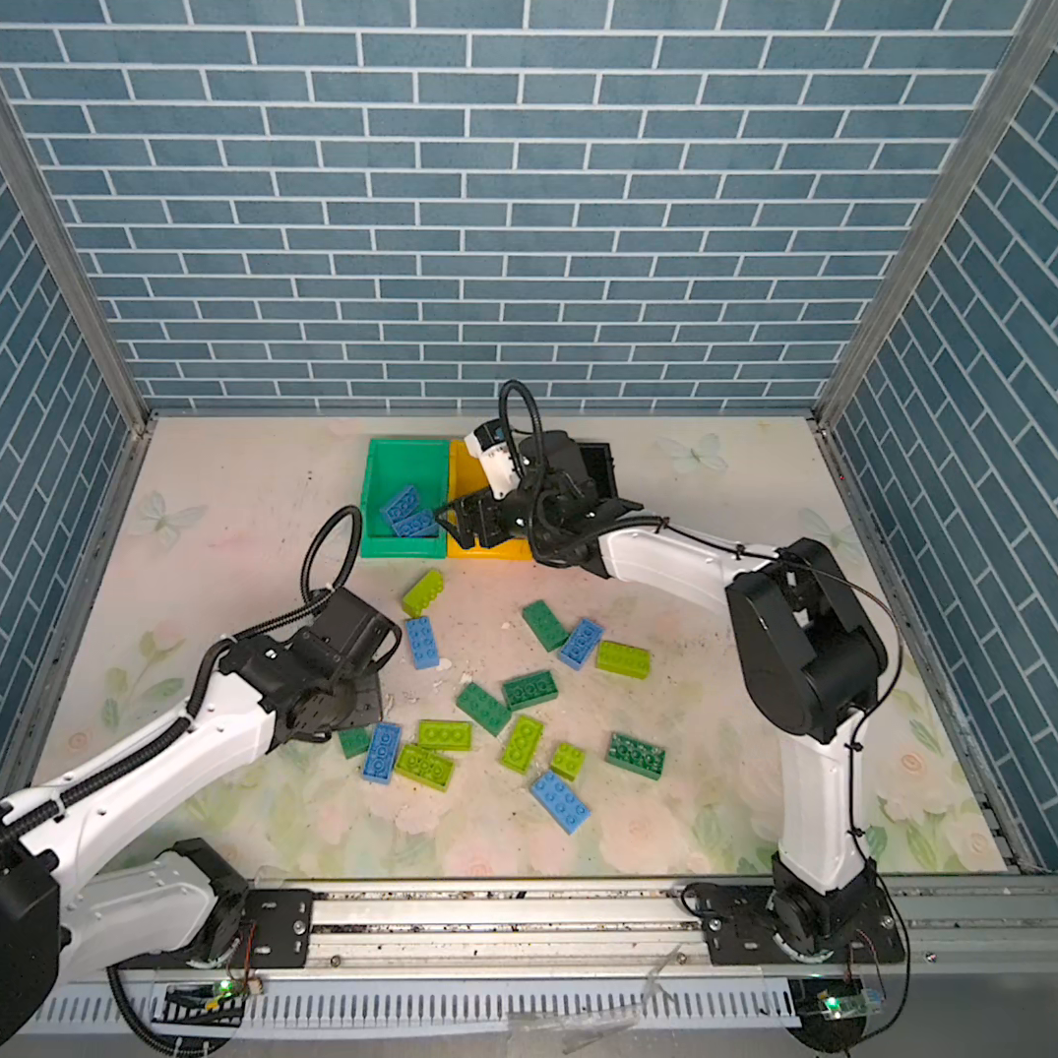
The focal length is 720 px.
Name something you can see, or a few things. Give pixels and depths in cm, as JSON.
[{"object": "small lime lego brick", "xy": [569, 761], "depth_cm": 85.3}]
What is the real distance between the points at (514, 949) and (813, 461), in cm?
85.4
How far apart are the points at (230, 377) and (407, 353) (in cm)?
30.4
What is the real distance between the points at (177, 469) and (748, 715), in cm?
90.6
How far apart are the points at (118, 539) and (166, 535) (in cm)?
7.1
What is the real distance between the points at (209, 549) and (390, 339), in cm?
42.5
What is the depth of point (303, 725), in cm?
59.7
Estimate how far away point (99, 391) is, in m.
1.163
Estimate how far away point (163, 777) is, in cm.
48.4
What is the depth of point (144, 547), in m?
1.073
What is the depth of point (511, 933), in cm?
76.7
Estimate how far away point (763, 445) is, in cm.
121.8
